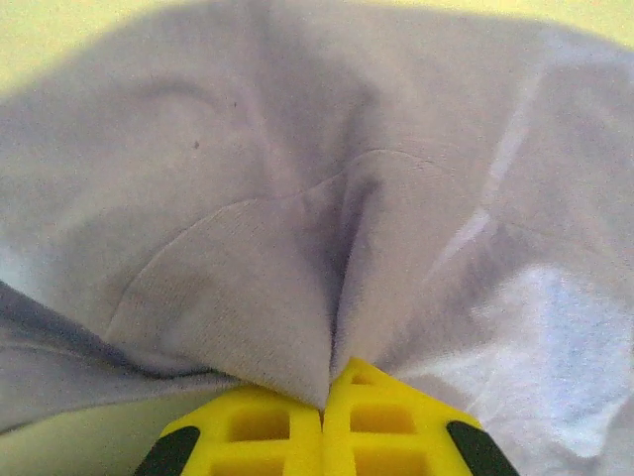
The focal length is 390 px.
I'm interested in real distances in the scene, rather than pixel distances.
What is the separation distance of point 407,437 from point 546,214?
0.102m

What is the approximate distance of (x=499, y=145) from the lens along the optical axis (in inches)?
5.13

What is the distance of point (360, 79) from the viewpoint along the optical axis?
0.112 metres

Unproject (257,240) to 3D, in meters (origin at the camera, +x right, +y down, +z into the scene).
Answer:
(-0.016, 0.001, 0.102)

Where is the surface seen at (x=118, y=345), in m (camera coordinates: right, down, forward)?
(-0.050, 0.027, 0.097)

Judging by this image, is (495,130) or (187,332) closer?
(187,332)

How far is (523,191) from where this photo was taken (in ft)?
0.429

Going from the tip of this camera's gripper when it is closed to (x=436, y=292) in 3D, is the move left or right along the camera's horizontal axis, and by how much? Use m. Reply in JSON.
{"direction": "right", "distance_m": 0.034}

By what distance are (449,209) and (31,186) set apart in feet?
0.378

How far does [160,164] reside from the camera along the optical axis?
102 mm

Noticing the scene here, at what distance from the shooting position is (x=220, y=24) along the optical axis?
109 mm

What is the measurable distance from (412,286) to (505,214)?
44 mm

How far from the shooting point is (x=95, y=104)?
0.102 meters

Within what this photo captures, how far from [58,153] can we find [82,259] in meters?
0.028

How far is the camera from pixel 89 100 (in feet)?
0.333

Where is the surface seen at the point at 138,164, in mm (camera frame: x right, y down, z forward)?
(-47, -19, 101)

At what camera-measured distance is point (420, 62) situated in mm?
122

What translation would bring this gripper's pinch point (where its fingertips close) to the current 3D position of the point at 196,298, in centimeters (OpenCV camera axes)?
(-3.1, -2.0, 0.0)

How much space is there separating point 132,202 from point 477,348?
0.106 metres

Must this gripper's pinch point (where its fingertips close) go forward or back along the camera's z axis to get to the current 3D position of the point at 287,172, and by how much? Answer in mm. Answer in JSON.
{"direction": "forward", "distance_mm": 20}

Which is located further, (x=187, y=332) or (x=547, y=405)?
(x=547, y=405)

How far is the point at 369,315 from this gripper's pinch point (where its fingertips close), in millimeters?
20

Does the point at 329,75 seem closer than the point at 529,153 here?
Yes

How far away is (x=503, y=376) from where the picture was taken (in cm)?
12.1

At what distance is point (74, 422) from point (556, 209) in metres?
0.156
